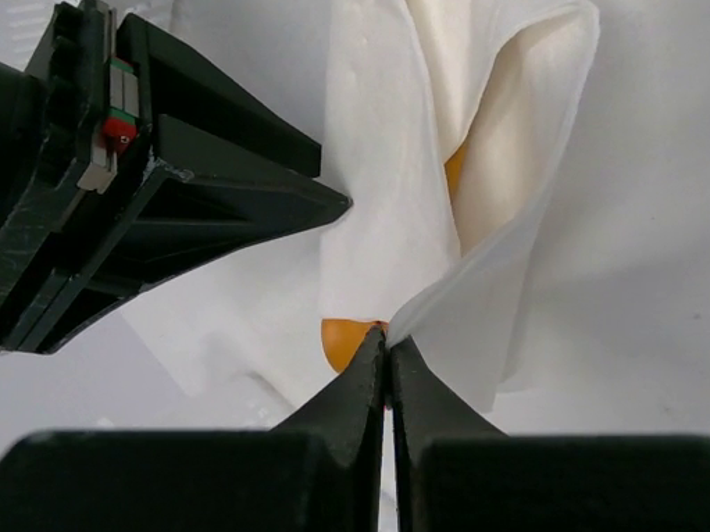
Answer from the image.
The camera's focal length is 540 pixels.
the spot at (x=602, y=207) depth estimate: 15.4 cm.
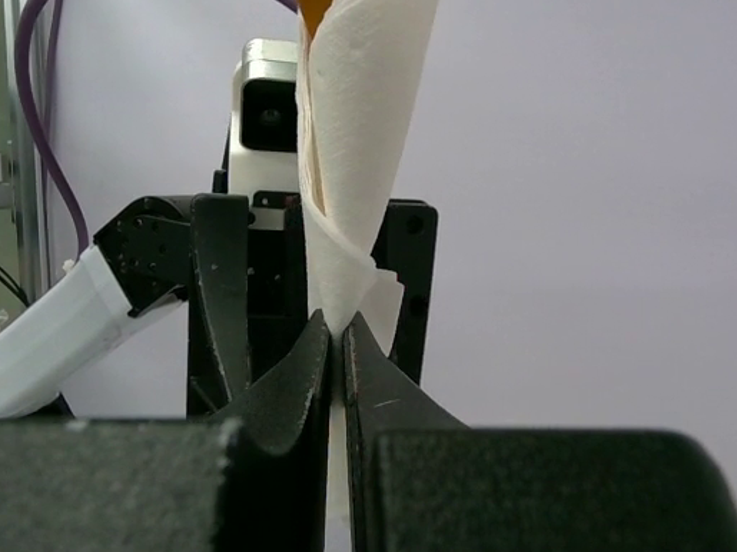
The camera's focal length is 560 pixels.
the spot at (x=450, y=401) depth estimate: 69.6 cm.
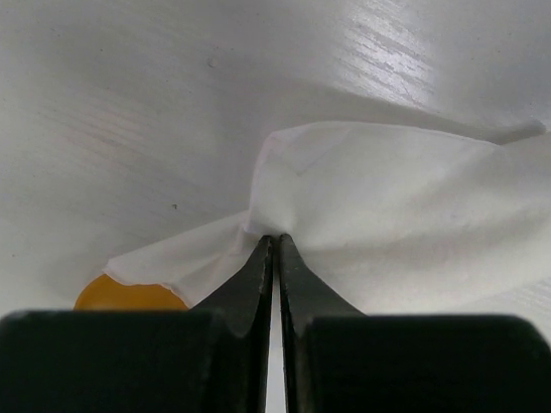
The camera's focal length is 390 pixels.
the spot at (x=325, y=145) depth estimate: 12.8 cm.
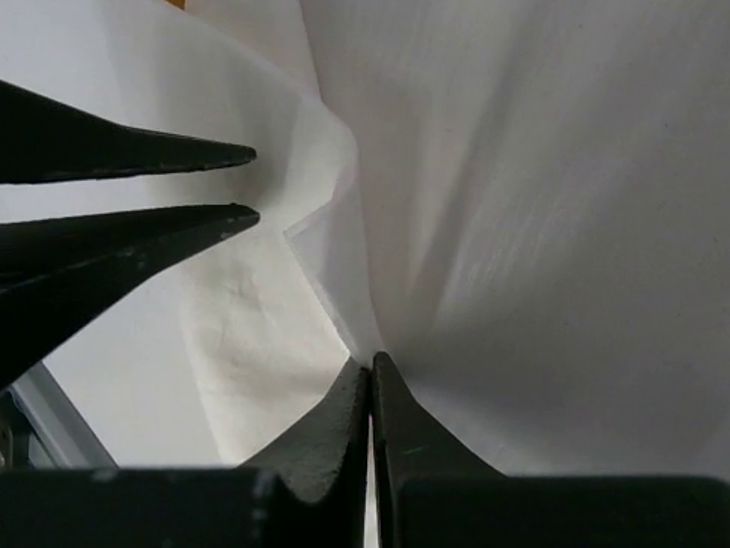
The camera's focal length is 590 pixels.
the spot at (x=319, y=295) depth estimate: 15.5 cm.
